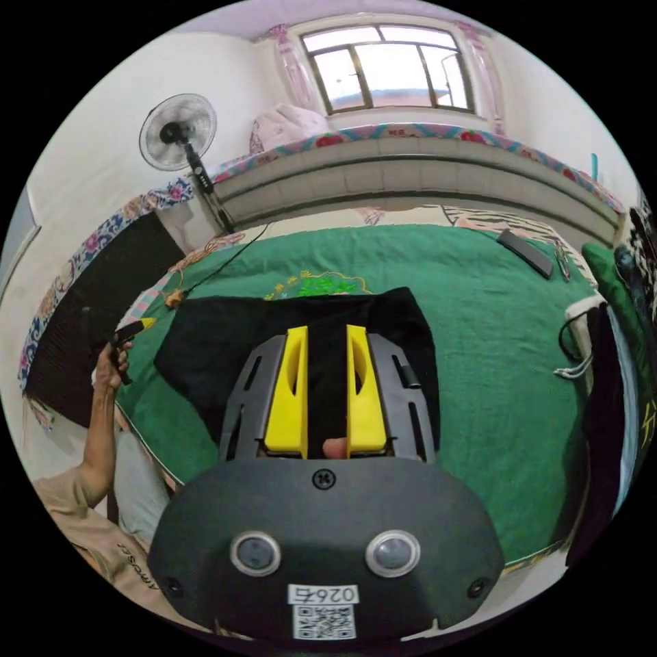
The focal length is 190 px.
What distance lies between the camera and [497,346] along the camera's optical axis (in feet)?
0.894

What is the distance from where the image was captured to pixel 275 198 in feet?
4.008

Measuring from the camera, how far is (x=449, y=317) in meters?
0.335

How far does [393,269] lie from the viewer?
450mm

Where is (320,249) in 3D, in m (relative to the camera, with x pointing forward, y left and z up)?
(0.565, 0.028, 0.263)

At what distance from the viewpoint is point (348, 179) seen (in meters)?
1.040

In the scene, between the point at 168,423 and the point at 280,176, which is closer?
the point at 168,423

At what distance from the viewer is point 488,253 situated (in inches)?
15.70

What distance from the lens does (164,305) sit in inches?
27.15

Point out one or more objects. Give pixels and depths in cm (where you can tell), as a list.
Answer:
- green blanket (506,356)
- black pants (236,325): 43.7 cm

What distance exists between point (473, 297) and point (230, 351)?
55.0 centimetres

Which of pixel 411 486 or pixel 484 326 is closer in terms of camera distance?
pixel 411 486

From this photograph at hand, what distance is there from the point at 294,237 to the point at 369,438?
721 mm

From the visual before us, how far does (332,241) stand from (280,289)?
23.0cm

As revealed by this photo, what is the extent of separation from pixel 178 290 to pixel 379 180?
52.09 inches

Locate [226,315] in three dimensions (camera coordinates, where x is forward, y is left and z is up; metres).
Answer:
(0.462, 0.272, 0.047)

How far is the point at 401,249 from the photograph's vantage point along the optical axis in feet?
1.582

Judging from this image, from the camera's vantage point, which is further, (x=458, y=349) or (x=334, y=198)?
(x=334, y=198)
